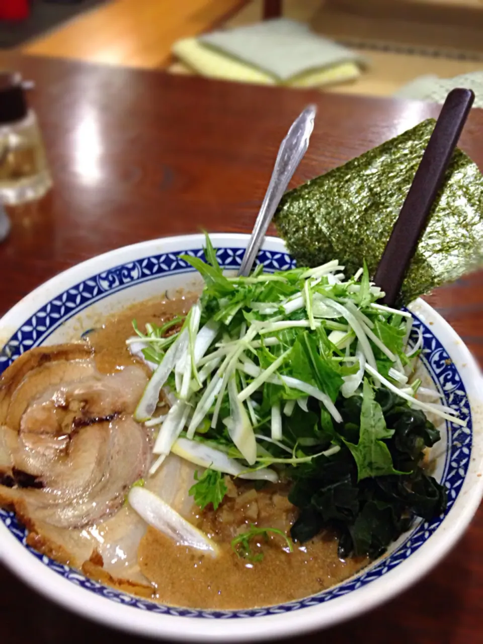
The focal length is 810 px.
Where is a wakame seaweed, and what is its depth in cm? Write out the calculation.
Location: (368, 496)
Edge pixels: (304, 541), (426, 418)
Span in the image = √((426 − 304)² + (541 − 418)²) = 173 px
Actual span ≈ 7.6 cm
Distance = focal length × actual span / span in the image = 810 × 7.6 / 173 = 35.6 cm
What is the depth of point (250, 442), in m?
0.366
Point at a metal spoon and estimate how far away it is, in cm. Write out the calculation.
Location: (279, 181)
Edge pixels: (241, 273), (312, 105)
Span in the image = √((312 − 241)² + (273 − 105)²) = 182 px
Actual span ≈ 9.0 cm
Distance = focal length × actual span / span in the image = 810 × 9.0 / 182 = 40.1 cm
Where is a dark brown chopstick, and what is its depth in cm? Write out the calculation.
Location: (422, 193)
Edge pixels: (384, 301), (463, 91)
Span in the image = √((463 − 384)² + (301 − 91)²) = 224 px
Actual span ≈ 10.7 cm
Distance = focal length × actual span / span in the image = 810 × 10.7 / 224 = 38.7 cm
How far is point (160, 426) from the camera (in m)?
0.397
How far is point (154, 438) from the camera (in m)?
0.393
